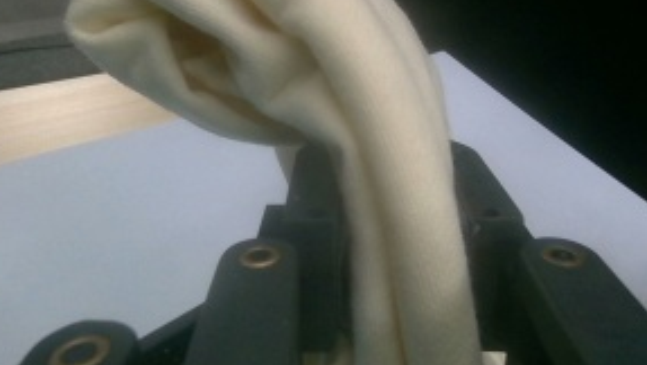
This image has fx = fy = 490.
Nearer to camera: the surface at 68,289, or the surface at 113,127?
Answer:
The surface at 68,289
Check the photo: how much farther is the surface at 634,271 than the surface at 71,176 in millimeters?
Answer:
117 mm
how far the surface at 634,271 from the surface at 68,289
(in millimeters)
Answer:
477 mm
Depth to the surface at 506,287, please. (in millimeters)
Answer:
77 mm
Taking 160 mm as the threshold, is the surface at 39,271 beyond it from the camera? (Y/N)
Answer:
Y
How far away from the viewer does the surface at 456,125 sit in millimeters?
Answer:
546 mm
